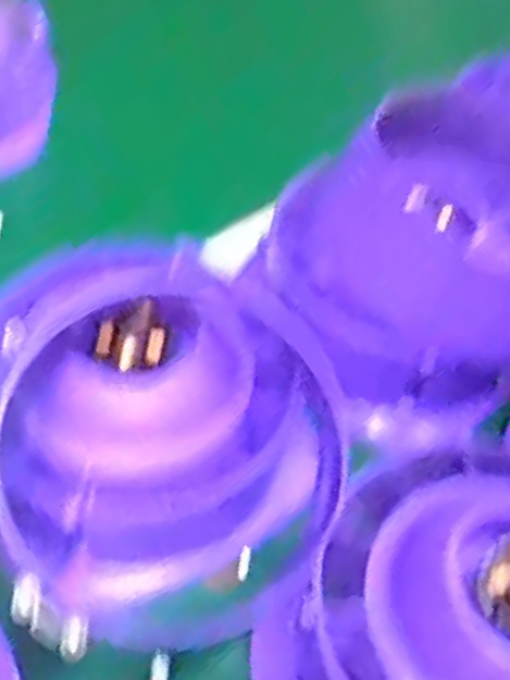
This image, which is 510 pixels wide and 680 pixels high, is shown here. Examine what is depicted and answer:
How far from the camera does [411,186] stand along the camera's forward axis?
377 millimetres

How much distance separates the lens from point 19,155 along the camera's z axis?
1.538ft

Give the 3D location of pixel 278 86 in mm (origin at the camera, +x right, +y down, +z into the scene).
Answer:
(37, -399, 1315)

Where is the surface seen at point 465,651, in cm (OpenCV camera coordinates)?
(6.3, 9.3, 25.7)

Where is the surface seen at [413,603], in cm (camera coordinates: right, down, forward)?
(5.0, 8.3, 27.0)

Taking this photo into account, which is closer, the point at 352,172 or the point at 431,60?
the point at 352,172

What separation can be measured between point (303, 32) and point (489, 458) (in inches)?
39.74

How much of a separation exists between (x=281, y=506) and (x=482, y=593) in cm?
9.4

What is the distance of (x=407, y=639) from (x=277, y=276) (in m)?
0.18

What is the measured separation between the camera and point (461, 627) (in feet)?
0.85

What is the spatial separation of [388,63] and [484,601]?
991 mm

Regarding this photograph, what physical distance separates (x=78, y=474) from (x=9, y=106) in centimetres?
25.1

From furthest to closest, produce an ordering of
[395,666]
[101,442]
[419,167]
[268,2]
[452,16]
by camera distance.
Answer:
[268,2], [452,16], [419,167], [101,442], [395,666]

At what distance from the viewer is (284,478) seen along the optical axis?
13.41 inches

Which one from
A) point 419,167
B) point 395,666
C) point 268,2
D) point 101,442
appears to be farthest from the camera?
point 268,2

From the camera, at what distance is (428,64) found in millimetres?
1091

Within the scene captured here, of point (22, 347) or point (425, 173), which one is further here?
point (425, 173)

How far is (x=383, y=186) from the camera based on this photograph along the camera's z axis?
379 millimetres

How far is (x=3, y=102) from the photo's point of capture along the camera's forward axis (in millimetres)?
458

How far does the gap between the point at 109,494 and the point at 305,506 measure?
81 mm

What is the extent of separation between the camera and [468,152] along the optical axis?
388 millimetres

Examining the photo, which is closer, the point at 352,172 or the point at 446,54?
the point at 352,172

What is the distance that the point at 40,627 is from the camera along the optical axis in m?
0.25
